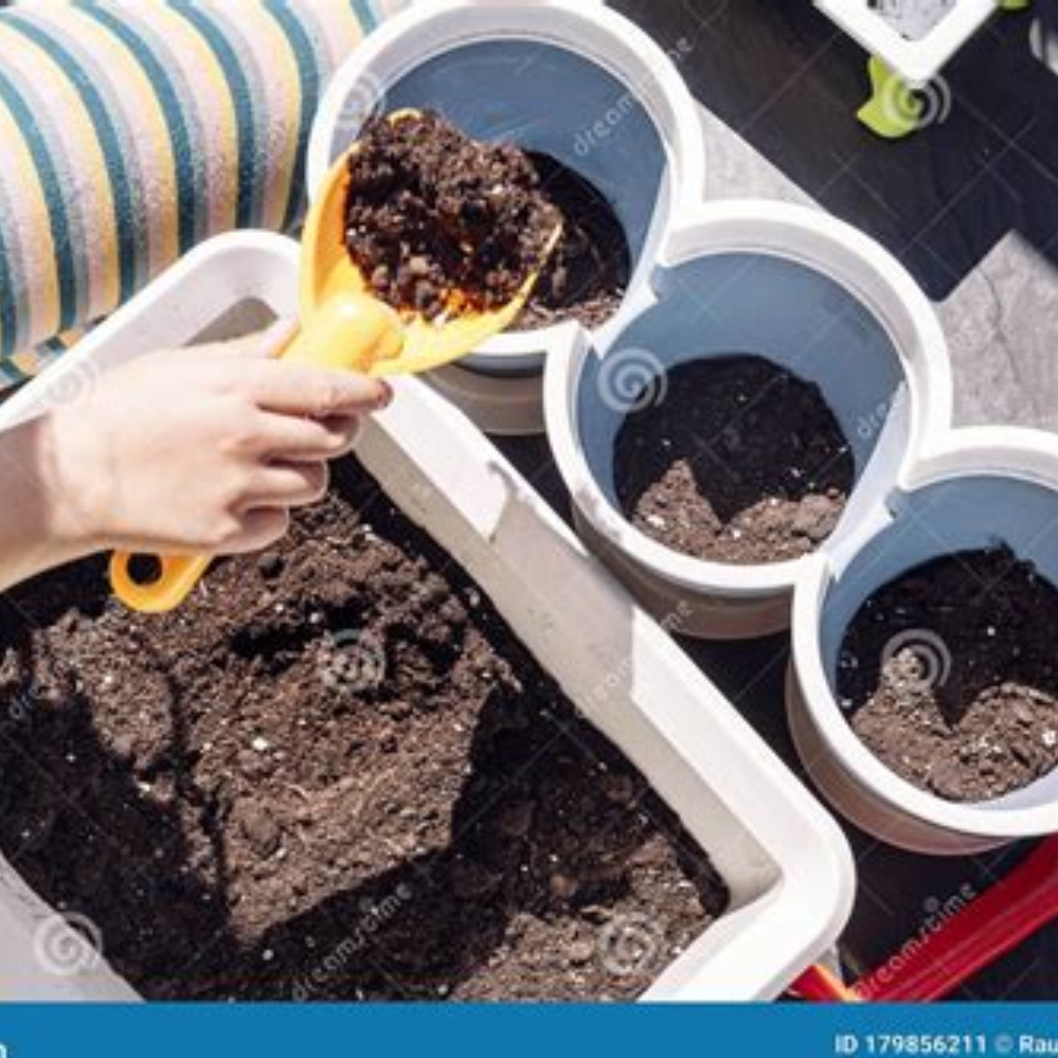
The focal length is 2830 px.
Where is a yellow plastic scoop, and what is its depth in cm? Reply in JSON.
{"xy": [335, 347], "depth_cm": 93.6}
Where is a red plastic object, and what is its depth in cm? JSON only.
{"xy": [1011, 910], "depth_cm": 116.5}
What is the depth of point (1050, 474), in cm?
105.1
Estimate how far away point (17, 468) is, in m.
0.918
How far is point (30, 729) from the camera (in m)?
1.011
